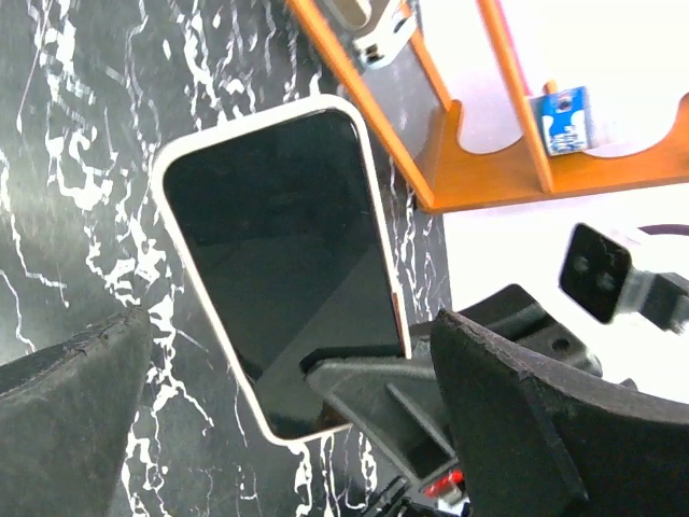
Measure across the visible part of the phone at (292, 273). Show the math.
Physical size ≈ 7.4 cm
Endpoints: (203, 303), (388, 241)
Size in the image = √((388 - 203)² + (303 - 241)²) = 195 px
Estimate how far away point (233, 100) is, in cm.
35.0
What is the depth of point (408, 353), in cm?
20.5
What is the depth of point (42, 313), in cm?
23.4
